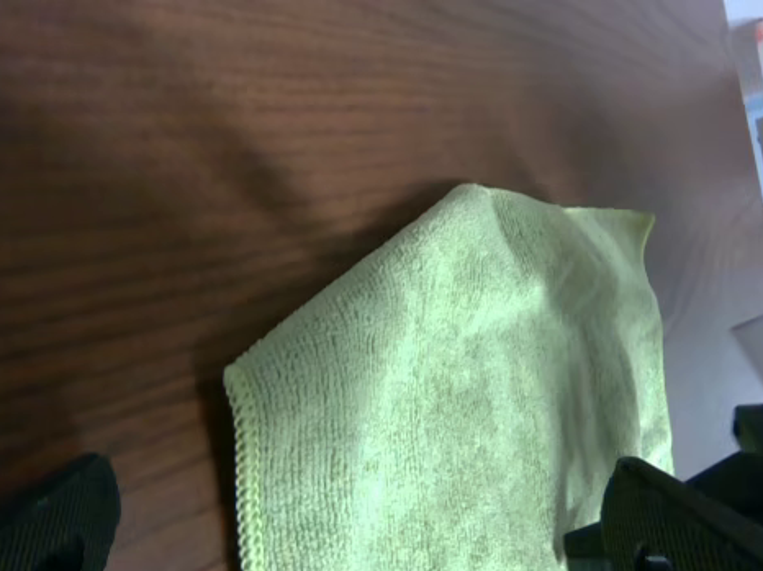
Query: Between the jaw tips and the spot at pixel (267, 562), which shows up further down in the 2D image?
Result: The spot at pixel (267, 562) is further down in the 2D image.
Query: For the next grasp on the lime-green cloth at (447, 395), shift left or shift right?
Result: Hmm, right.
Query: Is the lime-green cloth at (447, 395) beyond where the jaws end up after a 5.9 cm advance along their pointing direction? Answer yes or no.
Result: Yes.
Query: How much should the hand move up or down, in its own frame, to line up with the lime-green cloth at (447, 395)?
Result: Move 3.8 cm down.
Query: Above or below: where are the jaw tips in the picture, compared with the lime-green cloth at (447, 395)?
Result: The jaw tips appear below the lime-green cloth at (447, 395) in the picture.
